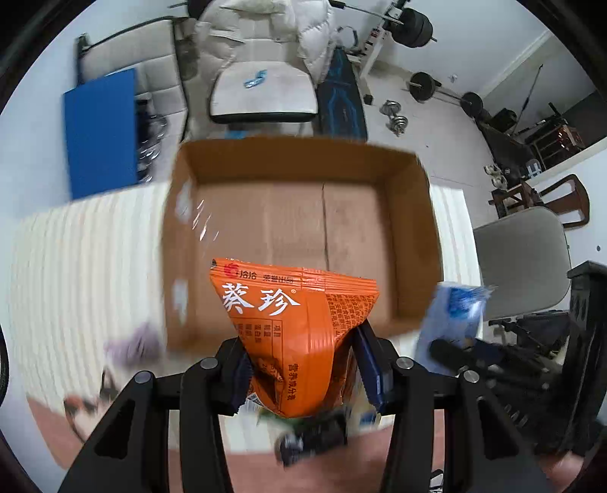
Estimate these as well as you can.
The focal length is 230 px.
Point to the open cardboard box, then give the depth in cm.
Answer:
<304, 212>, 37.4cm
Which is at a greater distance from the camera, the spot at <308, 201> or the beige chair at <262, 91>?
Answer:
the beige chair at <262, 91>
